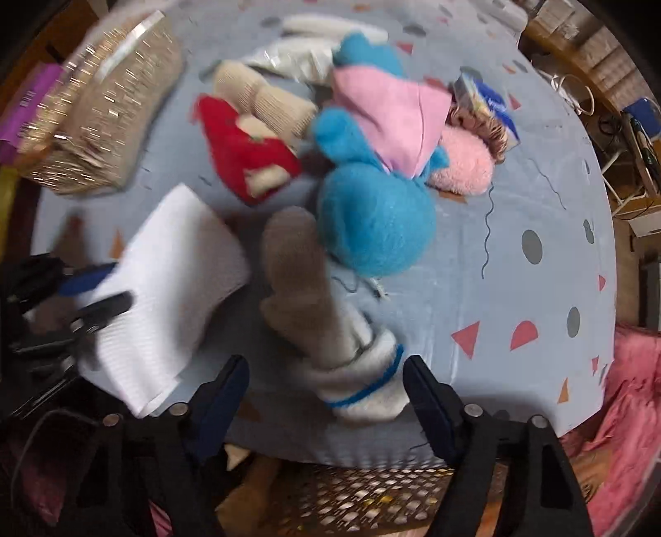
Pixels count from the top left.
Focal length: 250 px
Estimate the real-world distance between the point at column 197, row 447 and the point at column 174, row 114.
a) 443 mm
b) 812 mm
c) 1489 mm
d) 241 mm
d
Which one's further back, the point at column 207, row 371 or the point at column 197, row 447?
a) the point at column 197, row 447
b) the point at column 207, row 371
b
distance camera the point at column 153, row 227
a) 53 mm
b) 245 mm
c) 147 mm
d) 89 mm
c
Depth estimate for the point at column 265, row 167, please.
a) 86 mm
b) 246 mm
c) 122 mm
d) 173 mm
c
Figure out whether the point at column 417, row 199 or the point at column 174, row 114 is nearer the camera.
a) the point at column 417, row 199
b) the point at column 174, row 114
a
What's the distance from my viewpoint to the point at column 506, row 401?
a) 311 mm
b) 218 mm
c) 153 mm
c
